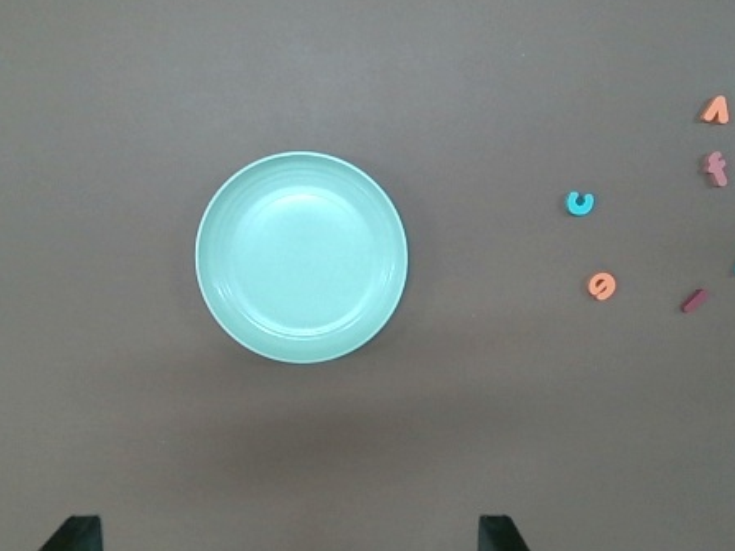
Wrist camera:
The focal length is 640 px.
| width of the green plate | 0.20 m |
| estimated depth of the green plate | 0.61 m |
